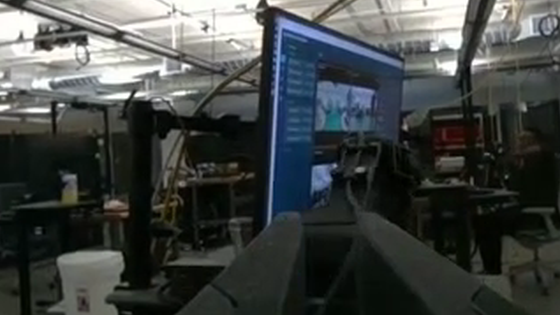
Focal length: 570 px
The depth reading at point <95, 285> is 390 cm.
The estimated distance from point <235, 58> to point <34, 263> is 271 cm.
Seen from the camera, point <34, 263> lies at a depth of 476 cm.
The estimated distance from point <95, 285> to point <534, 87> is 433 cm.
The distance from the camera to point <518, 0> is 547 cm.
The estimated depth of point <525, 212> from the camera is 440 cm.
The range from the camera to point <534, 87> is 549 cm.
